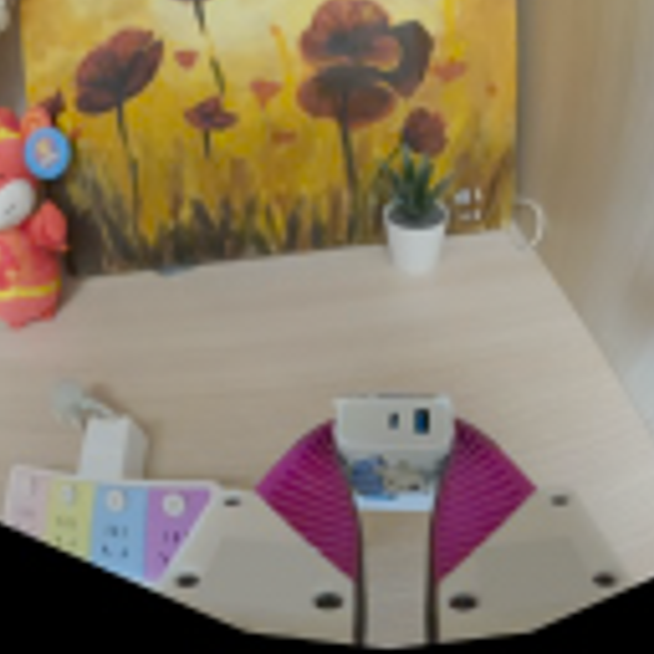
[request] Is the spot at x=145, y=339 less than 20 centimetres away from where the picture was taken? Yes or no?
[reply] No.
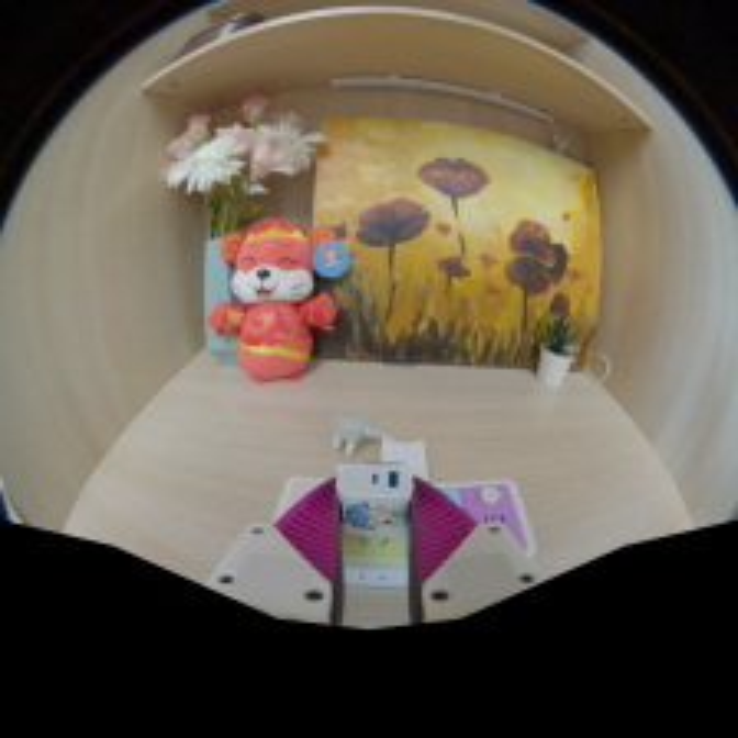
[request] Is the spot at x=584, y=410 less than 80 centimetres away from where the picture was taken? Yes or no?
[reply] Yes.
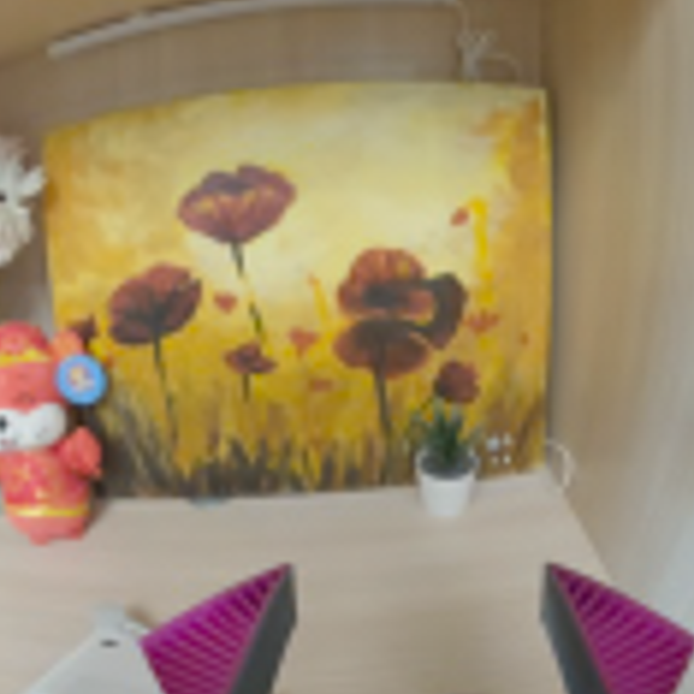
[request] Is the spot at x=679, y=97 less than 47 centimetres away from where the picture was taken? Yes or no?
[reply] Yes.
